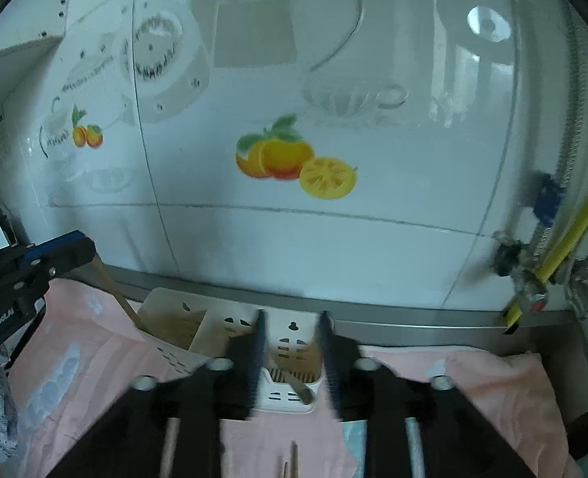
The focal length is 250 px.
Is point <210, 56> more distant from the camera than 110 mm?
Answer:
yep
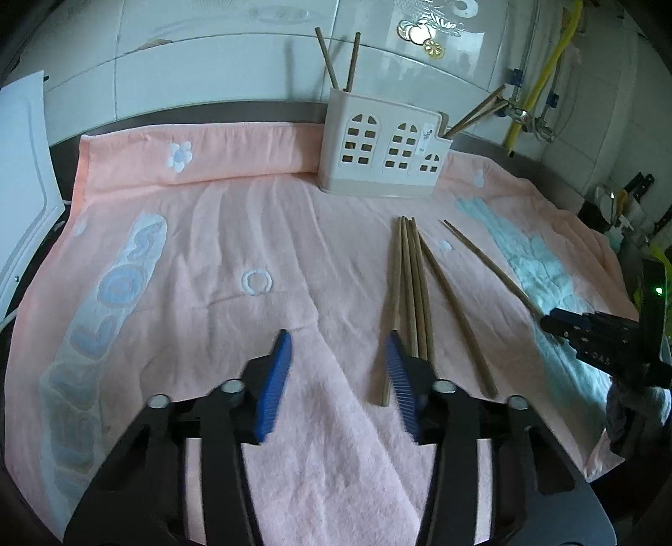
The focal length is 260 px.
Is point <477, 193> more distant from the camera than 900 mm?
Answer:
nope
